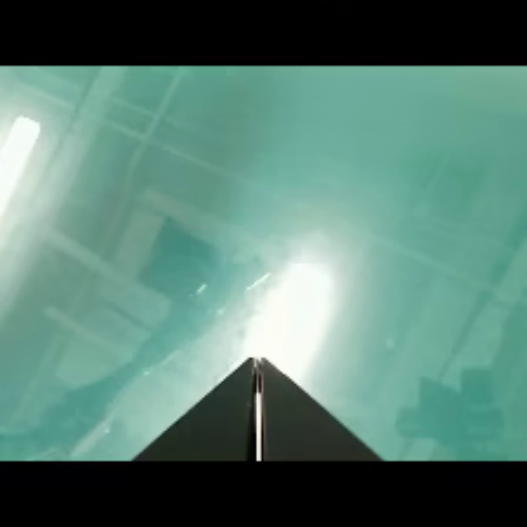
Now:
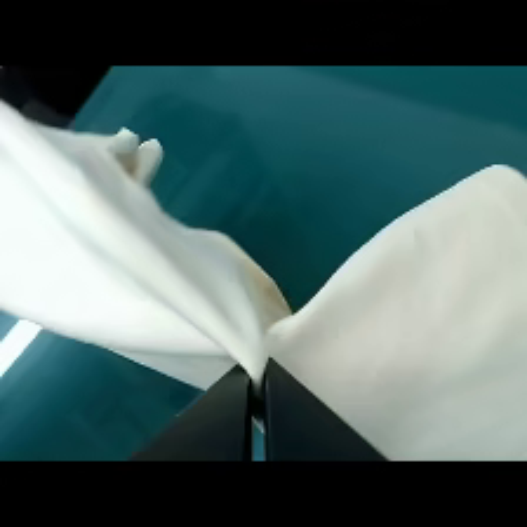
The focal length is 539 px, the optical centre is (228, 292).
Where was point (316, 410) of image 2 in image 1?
on the gripper
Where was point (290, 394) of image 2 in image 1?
on the gripper
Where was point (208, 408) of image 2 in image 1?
on the gripper
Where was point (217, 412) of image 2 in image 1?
on the gripper
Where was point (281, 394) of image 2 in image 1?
on the gripper
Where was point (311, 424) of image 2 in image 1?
on the gripper
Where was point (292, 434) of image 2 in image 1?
on the gripper
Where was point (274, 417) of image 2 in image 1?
on the gripper
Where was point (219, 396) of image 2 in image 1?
on the gripper
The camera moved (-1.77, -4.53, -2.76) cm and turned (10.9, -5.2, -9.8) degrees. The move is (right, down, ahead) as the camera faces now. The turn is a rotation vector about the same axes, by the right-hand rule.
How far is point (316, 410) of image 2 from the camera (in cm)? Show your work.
Same point in image 1: it moves with the camera, so can't triangulate
Depth by eye ≈ 12.9 cm
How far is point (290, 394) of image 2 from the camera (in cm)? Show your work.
Same point in image 1: it moves with the camera, so can't triangulate
Depth by eye ≈ 13.9 cm
